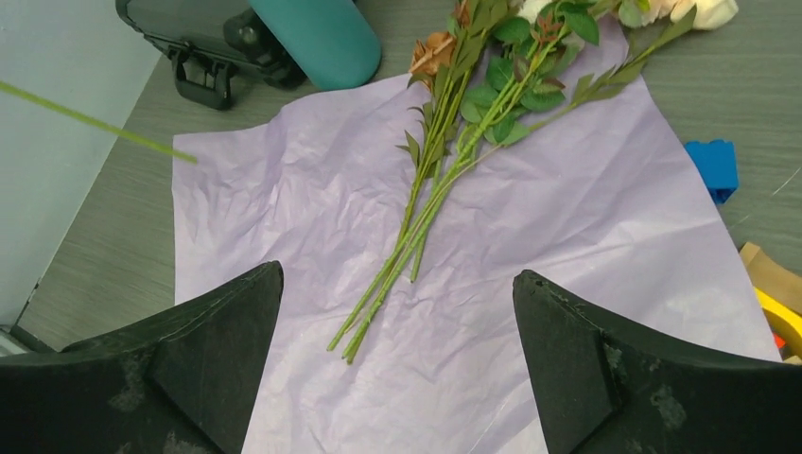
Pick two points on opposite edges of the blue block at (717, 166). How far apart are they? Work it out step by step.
True span ≈ 2.7 cm
Edge pixels: (701, 175), (734, 157)
Span in pixels = sqrt((734 - 701)^2 + (175 - 157)^2) = 38 px
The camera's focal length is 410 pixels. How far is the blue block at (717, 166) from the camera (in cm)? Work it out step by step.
Depth = focal length * true span / span in pixels = 410 * 2.7 / 38 = 29.1 cm
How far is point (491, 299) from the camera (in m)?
0.35
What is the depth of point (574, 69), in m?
0.41
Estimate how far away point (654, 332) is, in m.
0.09
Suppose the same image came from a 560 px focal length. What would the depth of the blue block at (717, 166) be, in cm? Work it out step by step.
Depth = focal length * true span / span in pixels = 560 * 2.7 / 38 = 39.8 cm
